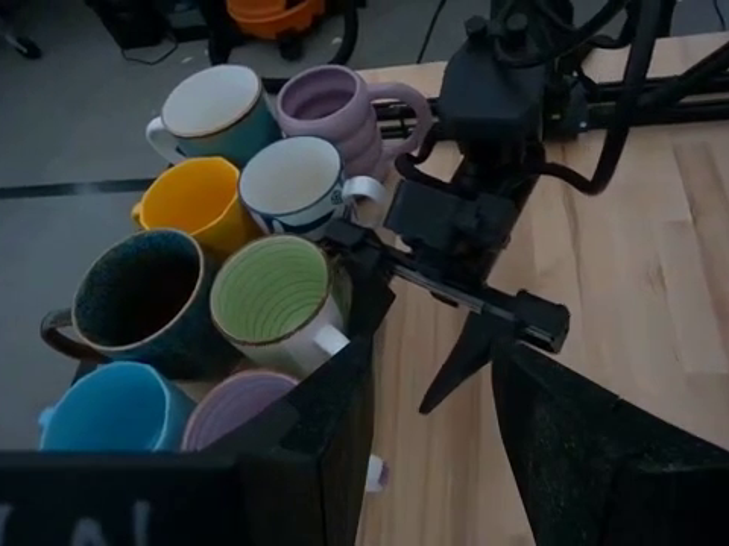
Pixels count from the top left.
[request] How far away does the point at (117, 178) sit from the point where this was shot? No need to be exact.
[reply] About 2.3 metres
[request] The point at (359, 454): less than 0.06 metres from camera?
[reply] Nope
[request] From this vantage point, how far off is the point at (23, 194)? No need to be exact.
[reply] About 2.4 metres
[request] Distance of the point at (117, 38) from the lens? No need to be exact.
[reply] About 2.9 metres
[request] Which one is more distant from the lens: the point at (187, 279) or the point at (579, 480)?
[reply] The point at (187, 279)
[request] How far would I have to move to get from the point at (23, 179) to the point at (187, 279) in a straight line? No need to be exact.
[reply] About 2.6 metres
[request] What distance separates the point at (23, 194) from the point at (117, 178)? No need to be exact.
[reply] About 0.5 metres
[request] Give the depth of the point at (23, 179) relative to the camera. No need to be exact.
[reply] About 2.4 metres
